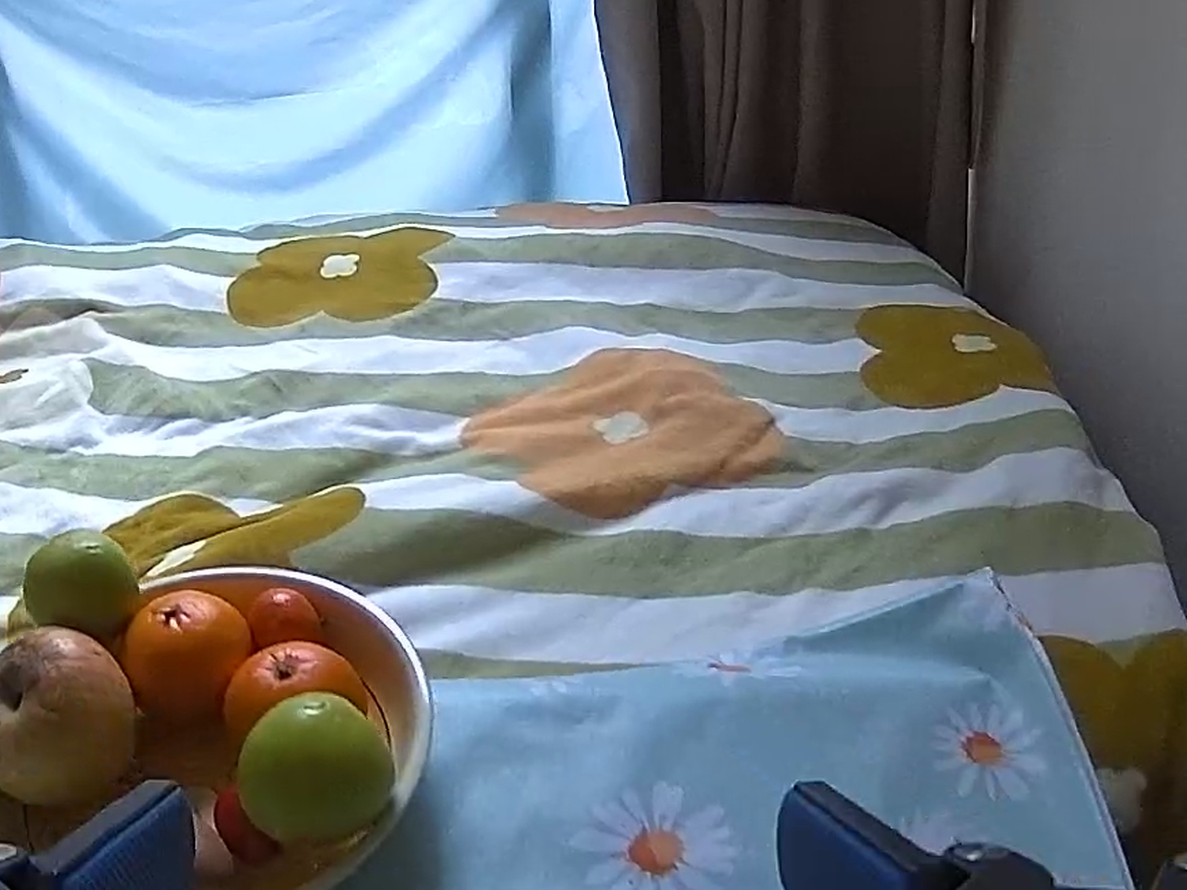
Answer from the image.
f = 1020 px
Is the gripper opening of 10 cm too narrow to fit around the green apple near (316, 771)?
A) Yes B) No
B
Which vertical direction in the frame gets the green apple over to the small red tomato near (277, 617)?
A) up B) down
A
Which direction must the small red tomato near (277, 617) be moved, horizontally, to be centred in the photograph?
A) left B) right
B
